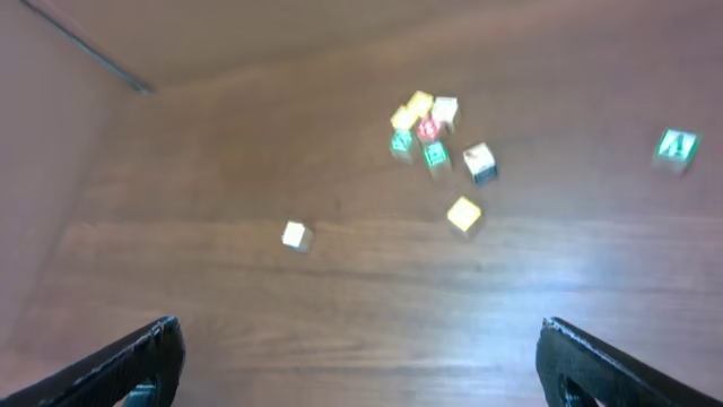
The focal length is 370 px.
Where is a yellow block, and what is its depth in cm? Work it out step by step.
Location: (465, 213)
Edge pixels: (454, 225), (472, 203)
Apparent size = sqrt((472 - 454)**2 + (225 - 203)**2) = 28 px
True size ~ 3.3 cm
Depth = focal length * true size / apparent size = 370 * 3.3 / 28 = 43.6 cm
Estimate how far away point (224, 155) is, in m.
0.722
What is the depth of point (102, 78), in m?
0.959
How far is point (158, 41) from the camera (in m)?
0.814
